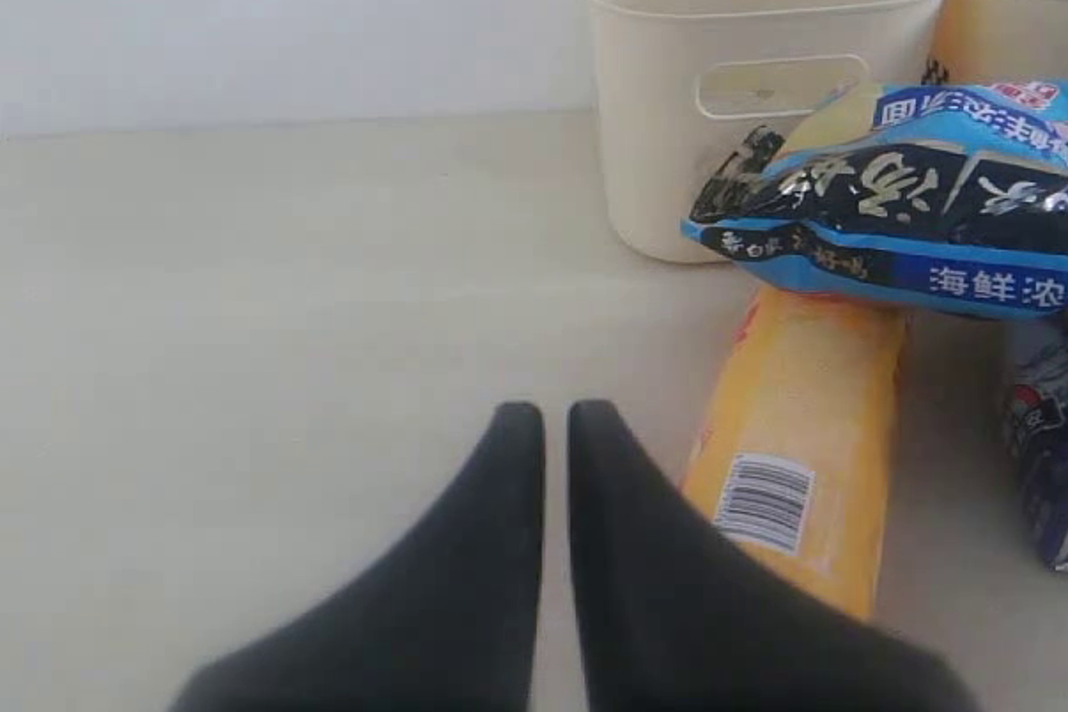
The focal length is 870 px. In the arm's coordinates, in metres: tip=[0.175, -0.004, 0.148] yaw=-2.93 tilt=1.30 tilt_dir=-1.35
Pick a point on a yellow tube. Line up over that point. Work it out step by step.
Yellow tube: pixel (801, 410)
Where the gripper would land: below the image
Offset right in the image ≈ 0.074 m
Offset up in the image ≈ 0.120 m
Image right, in the arm's axes = (cos(yaw), sin(yaw)) = (cos(-2.93), sin(-2.93)) = (-0.978, -0.210)
Image up, in the arm's axes = (-sin(yaw), cos(yaw)) = (0.210, -0.978)
Move = offset right × image right + offset up × image up = 0.074 × (-0.978, -0.210) + 0.120 × (0.210, -0.978) = (-0.047, -0.133) m
New position = tip + move = (0.175, -0.004) + (-0.047, -0.133) = (0.128, -0.137) m
Distance to move = √((-0.047)² + (-0.133)²) = 0.141 m
Already lined up (within 0.02 m)? 0.141 ≥ 0.02, so no
